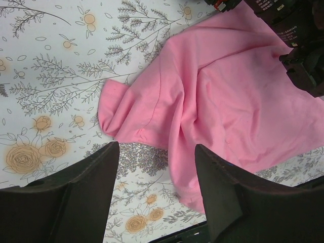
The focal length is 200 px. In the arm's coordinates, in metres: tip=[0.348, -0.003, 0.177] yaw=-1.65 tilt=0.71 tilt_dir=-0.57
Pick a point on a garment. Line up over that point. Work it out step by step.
Garment: at (228, 101)
Going straight down, the gripper lands at: (119, 111)
Gap right in the image ≈ 0.198 m
Gap up in the image ≈ 0.001 m
Image right, in the arm's axes = (cos(yaw), sin(yaw)) = (cos(-1.65), sin(-1.65)) = (-0.079, -0.997)
Image up, in the arm's axes = (-sin(yaw), cos(yaw)) = (0.997, -0.079)
Move = gap right · image right + gap up · image up = 0.198 · (-0.079, -0.997) + 0.001 · (0.997, -0.079) = (-0.015, -0.197) m
New position = tip + move = (0.348, -0.003) + (-0.015, -0.197) = (0.333, -0.200) m
Distance to move = √((-0.015)² + (-0.197)²) = 0.198 m
Lined up before the move (within 0.02 m)? 0.198 ≥ 0.02, so no
